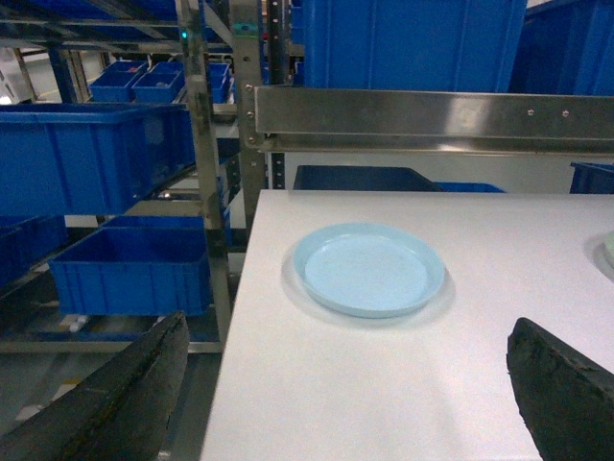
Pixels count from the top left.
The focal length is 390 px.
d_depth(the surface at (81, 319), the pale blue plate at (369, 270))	59.1 cm
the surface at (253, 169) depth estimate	80.6 cm
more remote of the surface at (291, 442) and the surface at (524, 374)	the surface at (291, 442)
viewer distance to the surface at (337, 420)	30.6 cm
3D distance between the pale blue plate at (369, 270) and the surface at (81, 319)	95.6 cm
